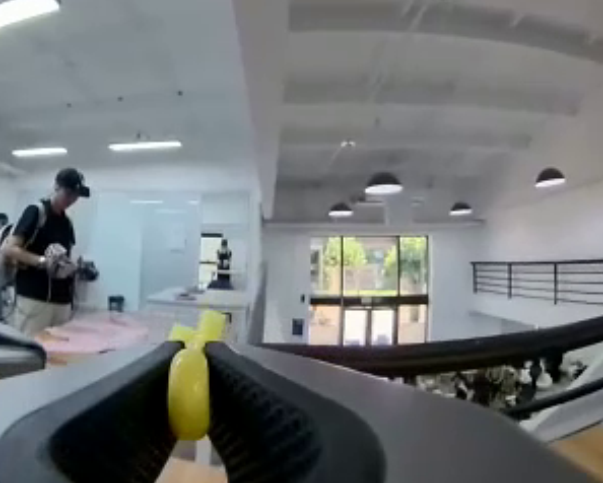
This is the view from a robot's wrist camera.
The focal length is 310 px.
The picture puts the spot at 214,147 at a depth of 5.50 m.
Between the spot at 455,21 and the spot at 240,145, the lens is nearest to the spot at 455,21.
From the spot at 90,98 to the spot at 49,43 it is 1.42 m.
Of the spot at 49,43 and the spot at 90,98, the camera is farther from the spot at 90,98.
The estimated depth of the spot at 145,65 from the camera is 3.14 m.
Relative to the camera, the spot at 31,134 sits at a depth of 4.29 m.
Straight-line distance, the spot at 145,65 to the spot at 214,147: 2.42 m.
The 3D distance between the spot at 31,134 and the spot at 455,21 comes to 7.37 m.
